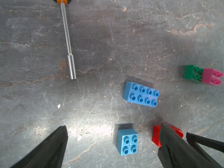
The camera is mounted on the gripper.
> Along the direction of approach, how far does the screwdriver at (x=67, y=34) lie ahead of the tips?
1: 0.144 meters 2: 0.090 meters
2
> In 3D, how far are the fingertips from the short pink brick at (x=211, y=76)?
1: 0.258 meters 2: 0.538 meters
1
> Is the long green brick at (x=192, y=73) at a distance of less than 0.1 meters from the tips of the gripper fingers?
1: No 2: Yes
1
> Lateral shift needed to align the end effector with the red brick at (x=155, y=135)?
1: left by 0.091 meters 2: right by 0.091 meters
2
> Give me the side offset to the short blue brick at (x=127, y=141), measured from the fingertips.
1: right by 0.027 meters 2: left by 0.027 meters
1
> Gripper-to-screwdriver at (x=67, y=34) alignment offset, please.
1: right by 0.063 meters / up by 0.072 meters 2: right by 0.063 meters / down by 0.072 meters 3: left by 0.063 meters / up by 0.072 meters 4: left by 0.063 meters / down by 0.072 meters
3
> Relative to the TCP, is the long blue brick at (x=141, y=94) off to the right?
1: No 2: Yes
2
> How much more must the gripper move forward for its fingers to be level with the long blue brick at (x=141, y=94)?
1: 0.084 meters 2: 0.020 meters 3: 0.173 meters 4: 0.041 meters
1
